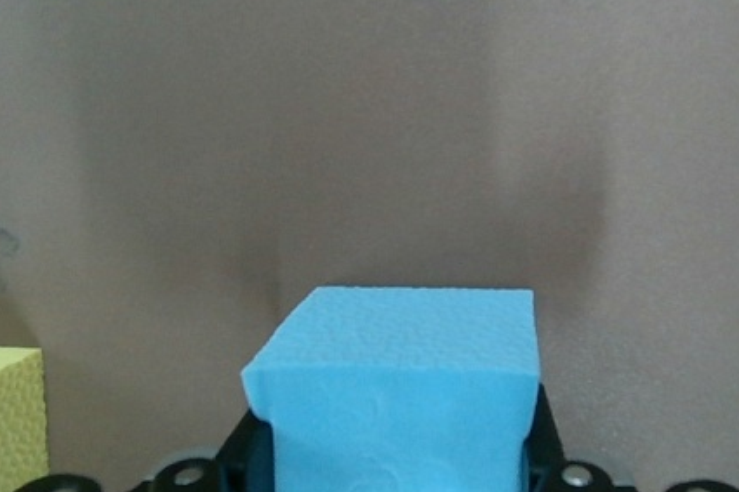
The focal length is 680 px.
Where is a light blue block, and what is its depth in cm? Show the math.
Location: (395, 395)
Endpoints: (275, 441), (522, 441)
Apparent size = 522 - 275 = 247 px
Actual size ≈ 4.9 cm
Depth = focal length × actual size / apparent size = 680 × 4.9 / 247 = 13.5 cm
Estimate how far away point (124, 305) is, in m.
0.194
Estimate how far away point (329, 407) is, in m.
0.132
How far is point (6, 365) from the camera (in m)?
0.184
